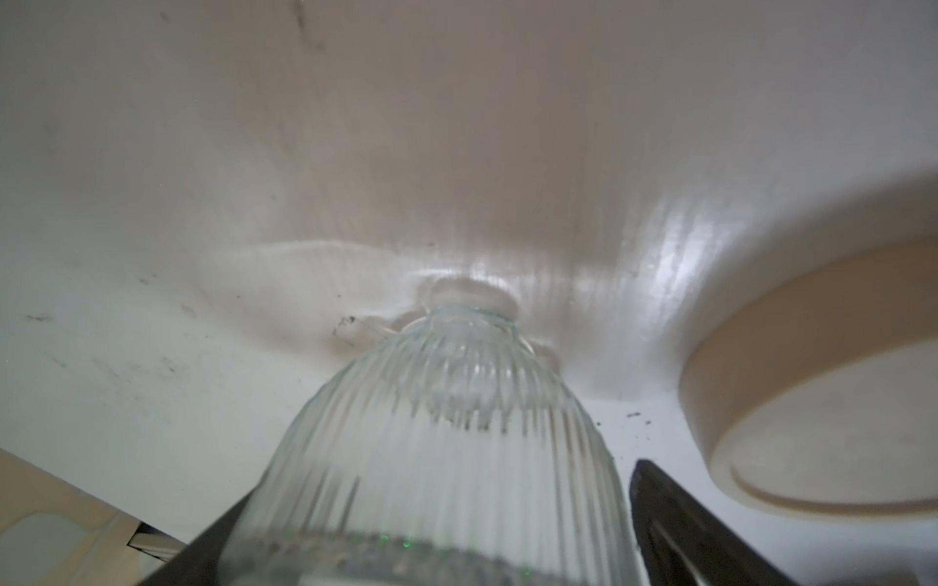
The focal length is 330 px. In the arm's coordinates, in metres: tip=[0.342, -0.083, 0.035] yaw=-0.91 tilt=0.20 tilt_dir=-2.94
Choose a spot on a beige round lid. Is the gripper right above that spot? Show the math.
Beige round lid: pixel (832, 454)
Spot straight below the gripper: (475, 396)
Gap right in the image ≈ 0.091 m
Gap up in the image ≈ 0.018 m (measured parallel to the ground, though from here the point appears below the landing spot)
Image right, in the arm's axes = (cos(yaw), sin(yaw)) = (cos(-0.91), sin(-0.91)) = (0.614, -0.790)
Image up, in the arm's axes = (-sin(yaw), cos(yaw)) = (0.790, 0.614)
Move = gap right · image right + gap up · image up = 0.091 · (0.614, -0.790) + 0.018 · (0.790, 0.614) = (0.070, -0.061) m
Goal = tip + move = (0.342, -0.083) + (0.070, -0.061) = (0.412, -0.144) m
Distance to move = √(0.070² + (-0.061)²) = 0.093 m
Lined up (within 0.02 m)? 0.093 ≥ 0.02, so no
